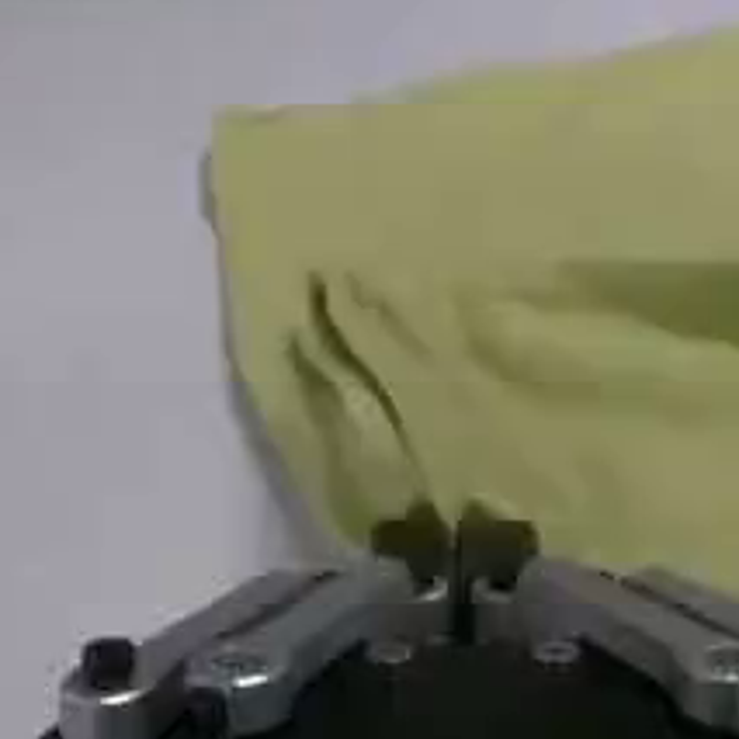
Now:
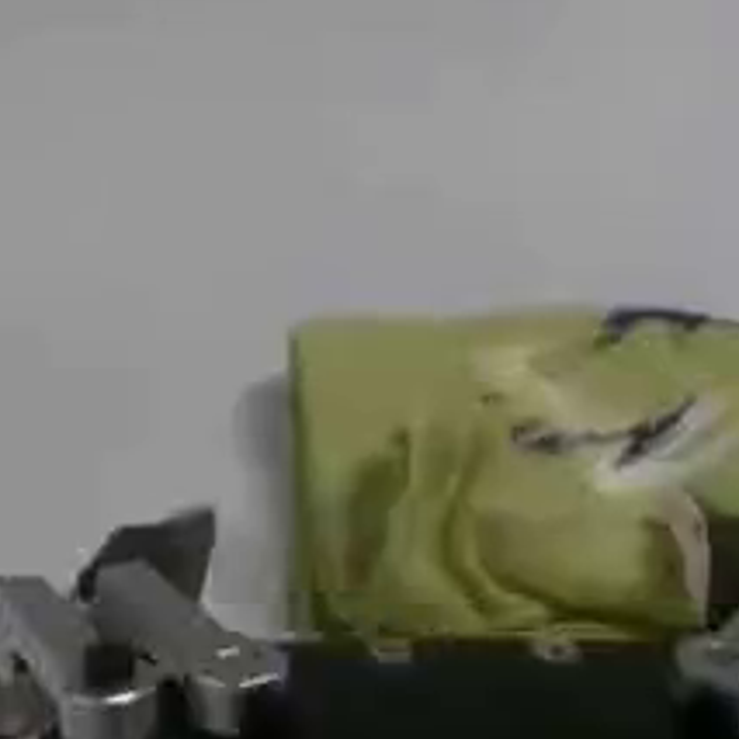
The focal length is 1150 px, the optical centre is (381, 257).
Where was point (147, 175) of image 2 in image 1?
[127, 233]
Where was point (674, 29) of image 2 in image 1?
[580, 26]
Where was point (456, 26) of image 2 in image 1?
[386, 63]
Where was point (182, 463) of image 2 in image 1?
[163, 439]
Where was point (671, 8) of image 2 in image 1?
[577, 9]
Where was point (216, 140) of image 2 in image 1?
[184, 195]
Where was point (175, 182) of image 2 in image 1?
[150, 234]
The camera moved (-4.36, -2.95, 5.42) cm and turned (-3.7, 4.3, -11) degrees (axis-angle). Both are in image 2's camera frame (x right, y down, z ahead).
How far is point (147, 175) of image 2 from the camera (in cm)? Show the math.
Match in image 1: (127, 233)
Lens distortion: small
With the camera's turn undone = (127, 233) rotated by (3.7, -4.3, 11) degrees = (51, 100)
Shift in x = 51 - 147 = -96 px
Pixels from centre = 51 - 381 = -330 px
Depth = (focal length × move right - pixels from centre × move ahead) / shift = (1150 × (-4.36) - (-330) × 5.42) / (-96) = (-5014 - (-1788.6)) / (-96) = -3225.4 / (-96) = 33.6 cm
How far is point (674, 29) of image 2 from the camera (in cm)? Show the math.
Match in image 1: (580, 26)
Lens distortion: small
With the camera's turn undone = (580, 26) rotated by (3.7, -4.3, 11) degrees = (542, -14)
Shift in x = 542 - 674 = -132 px
Pixels from centre = 542 - 381 = 161 px
Depth = (focal length × move right - pixels from centre × move ahead) / shift = (1150 × (-4.36) - 161 × 5.42) / (-132) = (-5014 - 872.62) / (-132) = -5886.62 / (-132) = 44.6 cm
